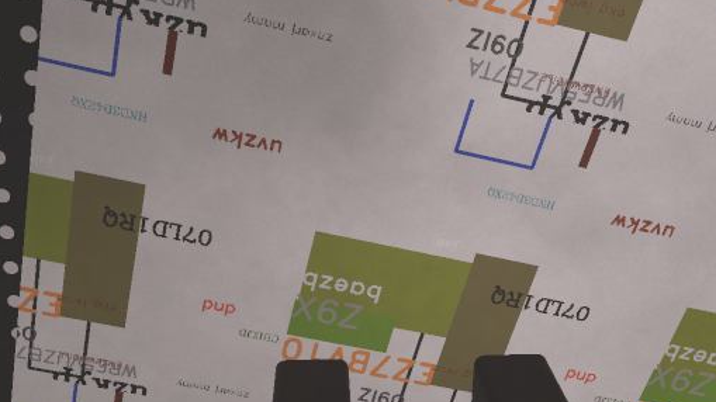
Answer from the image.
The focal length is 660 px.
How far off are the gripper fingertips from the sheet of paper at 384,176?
8.3 cm

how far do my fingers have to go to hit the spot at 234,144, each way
left by 3.2 cm, then up by 0.7 cm, then forward by 8.3 cm

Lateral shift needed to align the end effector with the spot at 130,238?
left by 6.0 cm

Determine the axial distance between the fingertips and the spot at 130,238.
8.3 cm

